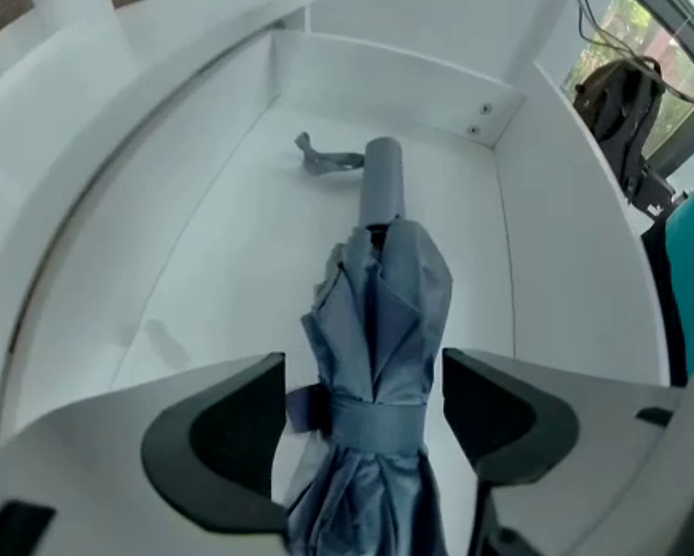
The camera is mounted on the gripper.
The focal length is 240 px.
Q1. which is nearer, the folded blue-grey umbrella at pixel column 377, row 363 or the surface at column 391, row 122
A1. Comparing how far the folded blue-grey umbrella at pixel column 377, row 363 and the surface at column 391, row 122 are from the camera, the nearer is the folded blue-grey umbrella at pixel column 377, row 363.

Q2. Judge whether the open white drawer at pixel column 385, row 91 lies more than 0.5 m away from the camera. Write 1 for yes and 0 for no.
A2. 0

Q3. Is the separation between the surface at column 201, row 267 and the camera under 0.4 m? Write 1 for yes and 0 for no.
A3. 1

Q4. is the surface at column 209, row 305 nearer to camera compared to the surface at column 404, row 95
Write 1 for yes and 0 for no.
A4. 1

